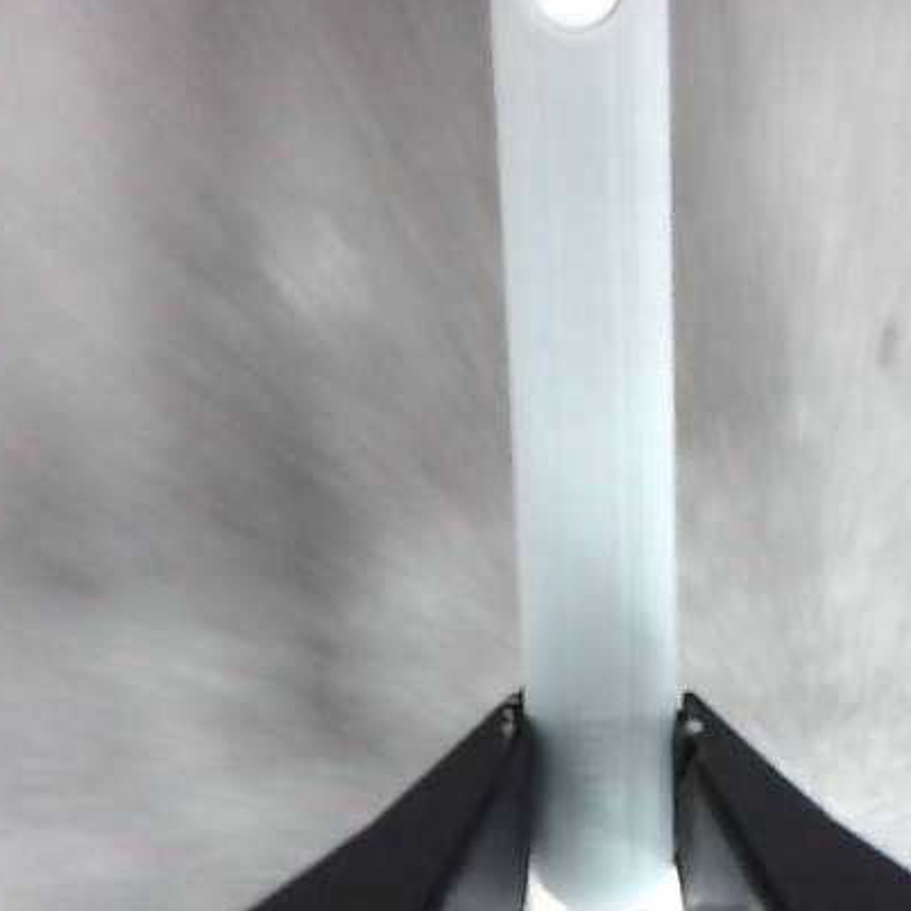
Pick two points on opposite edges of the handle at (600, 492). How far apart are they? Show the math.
Real size: about 1.7 cm
Opposite edges: (515, 494), (673, 492)
Apparent size = sqrt((673 - 515)^2 + (494 - 492)^2) = 158 px
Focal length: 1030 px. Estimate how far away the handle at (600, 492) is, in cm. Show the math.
Depth = focal length * real size / apparent size = 1030 * 1.7 / 158 = 11.1 cm
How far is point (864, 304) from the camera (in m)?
0.19
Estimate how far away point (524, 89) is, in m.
0.10
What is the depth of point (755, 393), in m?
0.19
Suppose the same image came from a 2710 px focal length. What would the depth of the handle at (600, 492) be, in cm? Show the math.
Depth = focal length * real size / apparent size = 2710 * 1.7 / 158 = 29.2 cm
